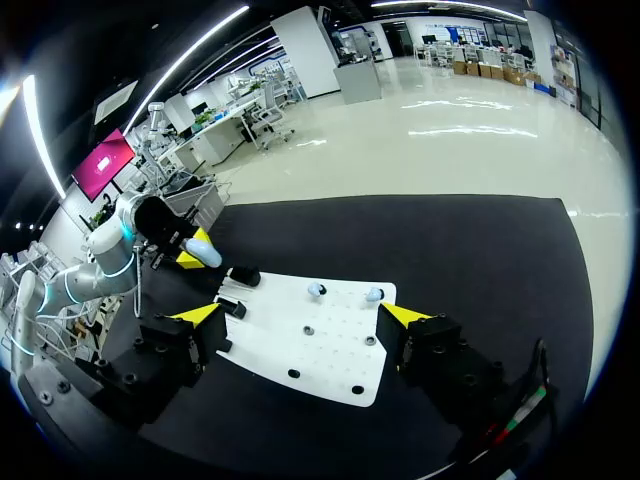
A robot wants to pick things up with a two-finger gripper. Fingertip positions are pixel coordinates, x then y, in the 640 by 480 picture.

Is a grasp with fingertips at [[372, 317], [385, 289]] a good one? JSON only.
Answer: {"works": true}

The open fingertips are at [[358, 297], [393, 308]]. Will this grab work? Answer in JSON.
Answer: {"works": true}

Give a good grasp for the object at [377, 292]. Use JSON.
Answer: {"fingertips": [[364, 296], [388, 309]]}

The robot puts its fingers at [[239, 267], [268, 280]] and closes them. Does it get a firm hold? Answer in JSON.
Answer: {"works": true}

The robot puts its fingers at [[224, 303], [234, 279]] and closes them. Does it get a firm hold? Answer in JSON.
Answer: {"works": false, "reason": "finger_hits_object"}

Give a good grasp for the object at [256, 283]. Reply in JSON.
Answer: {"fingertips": [[241, 297], [257, 263]]}

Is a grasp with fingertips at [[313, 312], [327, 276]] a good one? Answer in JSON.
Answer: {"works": true}

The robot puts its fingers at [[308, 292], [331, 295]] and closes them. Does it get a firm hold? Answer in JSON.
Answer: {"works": true}

